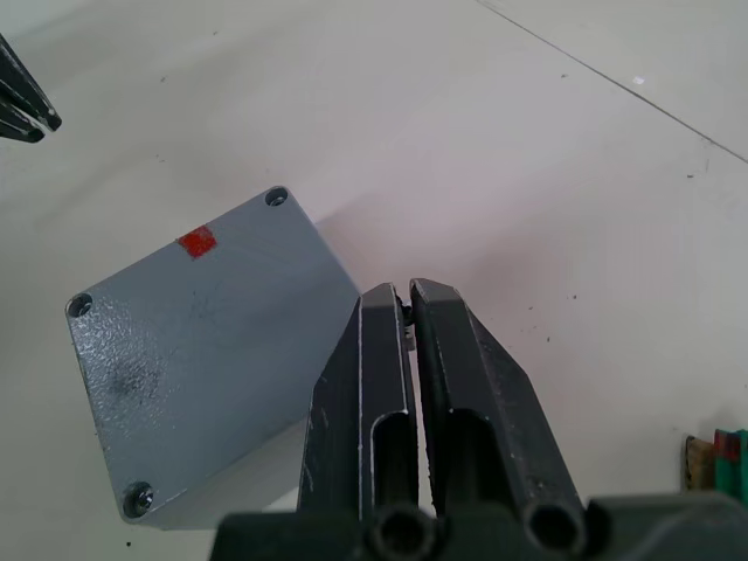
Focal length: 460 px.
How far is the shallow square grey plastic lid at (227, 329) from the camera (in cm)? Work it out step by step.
Actual span ≈ 7.1 cm
Edges: (94, 420), (334, 258)
Apparent span = sqrt((334 - 94)^2 + (420 - 258)^2) = 290 px
Distance from the camera = focal length * actual span / apparent span = 460 * 7.1 / 290 = 11.3 cm
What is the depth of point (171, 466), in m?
0.10
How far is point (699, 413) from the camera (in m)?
0.14
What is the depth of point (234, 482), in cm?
11.3
